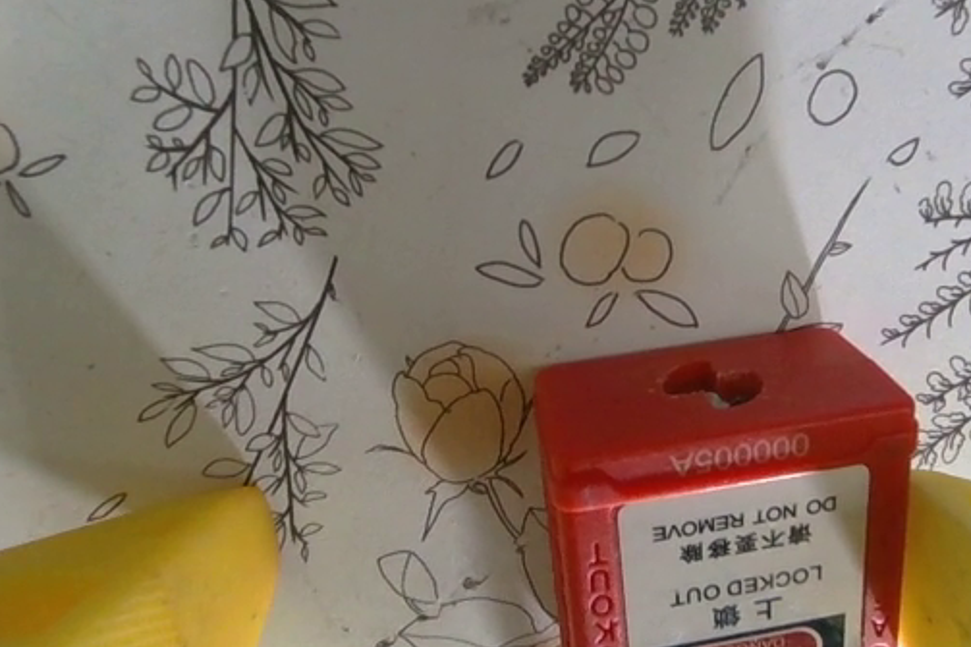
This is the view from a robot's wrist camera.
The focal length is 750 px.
in-plane offset from the gripper's centerline to the keyhole located at 730,389: 2 centimetres right, 2 centimetres up
EE vertical move in image to aim at the red padlock located at 726,479: Up
the red padlock located at 726,479 z distance from camera: 8 centimetres
